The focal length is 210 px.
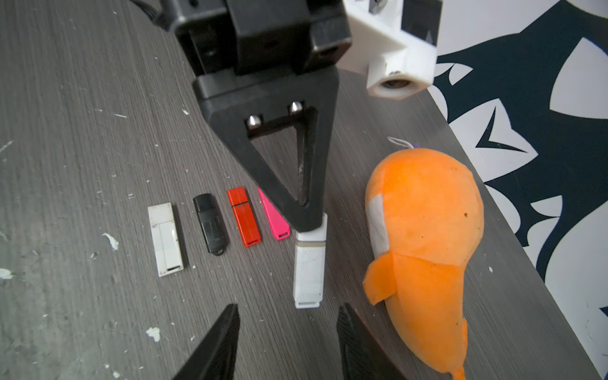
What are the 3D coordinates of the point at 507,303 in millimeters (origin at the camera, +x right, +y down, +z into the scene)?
(303, 146, 298)

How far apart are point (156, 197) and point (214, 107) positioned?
0.142m

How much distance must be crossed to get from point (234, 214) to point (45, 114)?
0.184m

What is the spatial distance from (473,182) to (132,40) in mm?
386

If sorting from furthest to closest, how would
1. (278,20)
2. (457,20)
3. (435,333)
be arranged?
(457,20) → (435,333) → (278,20)

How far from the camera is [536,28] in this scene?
1.022 ft

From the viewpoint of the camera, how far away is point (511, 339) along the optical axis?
10.93 inches

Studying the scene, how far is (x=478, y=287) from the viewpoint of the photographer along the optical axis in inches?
11.44

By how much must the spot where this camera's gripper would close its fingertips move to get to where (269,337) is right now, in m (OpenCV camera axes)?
(-0.021, 0.067, 0.089)

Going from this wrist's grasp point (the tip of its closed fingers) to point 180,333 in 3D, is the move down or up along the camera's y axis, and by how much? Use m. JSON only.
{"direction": "down", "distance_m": 0.052}

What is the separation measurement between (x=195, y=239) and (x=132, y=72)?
18.4 cm

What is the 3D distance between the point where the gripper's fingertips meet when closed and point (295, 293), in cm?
3.5

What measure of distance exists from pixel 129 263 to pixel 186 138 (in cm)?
11.9

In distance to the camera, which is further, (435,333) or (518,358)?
(518,358)

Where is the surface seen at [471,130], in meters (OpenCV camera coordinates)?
(0.337, -0.107, 0.401)

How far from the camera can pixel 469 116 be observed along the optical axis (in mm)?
399

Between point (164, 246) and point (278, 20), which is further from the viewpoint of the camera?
point (164, 246)

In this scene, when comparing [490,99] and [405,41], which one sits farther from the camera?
[490,99]

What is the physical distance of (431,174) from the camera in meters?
0.191

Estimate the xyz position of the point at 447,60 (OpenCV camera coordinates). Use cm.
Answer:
(29.7, -23.5, 40.6)

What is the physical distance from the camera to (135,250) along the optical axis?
0.175 meters

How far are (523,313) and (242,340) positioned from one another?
0.396 metres

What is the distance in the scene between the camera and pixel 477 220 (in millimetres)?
183

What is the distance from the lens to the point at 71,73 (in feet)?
0.679

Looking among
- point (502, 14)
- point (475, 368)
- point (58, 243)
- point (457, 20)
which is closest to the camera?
point (58, 243)

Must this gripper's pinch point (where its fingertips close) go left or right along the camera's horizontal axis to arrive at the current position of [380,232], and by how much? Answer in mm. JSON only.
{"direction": "right", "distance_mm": 86}

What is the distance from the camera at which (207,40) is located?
0.249 feet
